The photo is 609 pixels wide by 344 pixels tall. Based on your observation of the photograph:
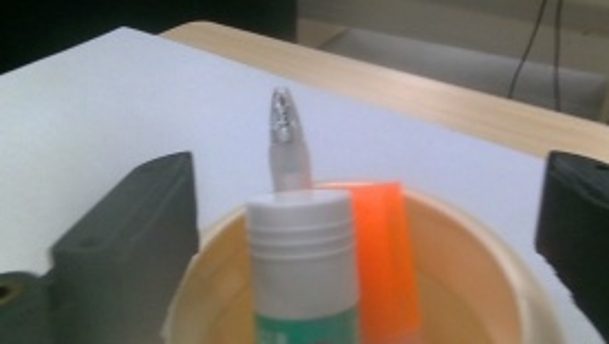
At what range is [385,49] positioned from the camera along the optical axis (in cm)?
164.8

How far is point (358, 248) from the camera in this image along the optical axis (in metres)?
0.125

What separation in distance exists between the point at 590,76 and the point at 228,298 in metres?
1.445

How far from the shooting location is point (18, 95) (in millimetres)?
415

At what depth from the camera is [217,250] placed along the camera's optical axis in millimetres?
130

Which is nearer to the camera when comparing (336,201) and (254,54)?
(336,201)

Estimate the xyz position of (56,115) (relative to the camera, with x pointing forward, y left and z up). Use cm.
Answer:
(38.3, 19.5, 4.5)

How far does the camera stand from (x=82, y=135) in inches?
14.01

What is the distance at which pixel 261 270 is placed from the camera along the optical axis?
0.349 ft

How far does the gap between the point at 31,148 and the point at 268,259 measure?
1.010 feet

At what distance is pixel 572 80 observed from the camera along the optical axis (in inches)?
52.16

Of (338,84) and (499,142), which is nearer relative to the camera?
(499,142)

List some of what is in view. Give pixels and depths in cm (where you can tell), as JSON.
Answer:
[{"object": "orange marker", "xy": [385, 292], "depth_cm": 12.5}, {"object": "clear pen", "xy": [285, 144]}, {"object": "glue stick", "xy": [305, 305], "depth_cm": 10.3}]

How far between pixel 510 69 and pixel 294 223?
147.7 cm

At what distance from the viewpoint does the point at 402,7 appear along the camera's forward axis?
1.519 m

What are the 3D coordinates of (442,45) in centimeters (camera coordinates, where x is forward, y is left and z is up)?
(150.4, -44.5, 40.9)

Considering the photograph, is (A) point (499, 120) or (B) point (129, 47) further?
(B) point (129, 47)

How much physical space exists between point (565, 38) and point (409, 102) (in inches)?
43.73
